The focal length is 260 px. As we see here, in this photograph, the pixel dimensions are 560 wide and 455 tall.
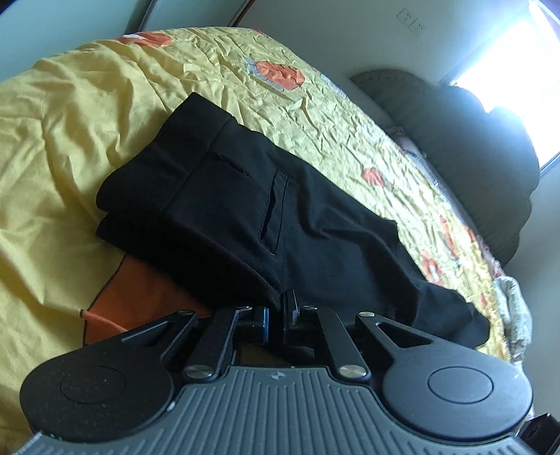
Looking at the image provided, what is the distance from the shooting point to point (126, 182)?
0.415 ft

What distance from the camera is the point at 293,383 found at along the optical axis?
0.055 meters

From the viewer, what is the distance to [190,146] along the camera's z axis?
0.539 ft

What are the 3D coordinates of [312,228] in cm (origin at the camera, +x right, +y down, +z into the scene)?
(2.9, -0.6, 21.4)

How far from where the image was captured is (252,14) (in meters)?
1.094

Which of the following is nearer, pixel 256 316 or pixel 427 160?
pixel 256 316

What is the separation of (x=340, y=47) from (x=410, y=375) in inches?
61.16

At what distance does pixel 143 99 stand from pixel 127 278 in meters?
0.158

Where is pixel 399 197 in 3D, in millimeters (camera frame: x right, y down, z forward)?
(247, -76, 482)

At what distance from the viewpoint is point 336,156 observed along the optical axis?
0.382 metres

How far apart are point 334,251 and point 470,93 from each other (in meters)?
1.608

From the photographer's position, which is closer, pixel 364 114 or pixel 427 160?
pixel 364 114

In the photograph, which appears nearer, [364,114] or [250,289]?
[250,289]

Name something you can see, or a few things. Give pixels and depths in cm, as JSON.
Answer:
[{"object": "yellow bedspread", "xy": [70, 147], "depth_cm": 12.4}]

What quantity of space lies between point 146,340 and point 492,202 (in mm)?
2129

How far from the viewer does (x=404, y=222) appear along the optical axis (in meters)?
0.430

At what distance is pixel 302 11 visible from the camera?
1035 millimetres

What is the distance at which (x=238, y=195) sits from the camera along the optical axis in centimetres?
16.7
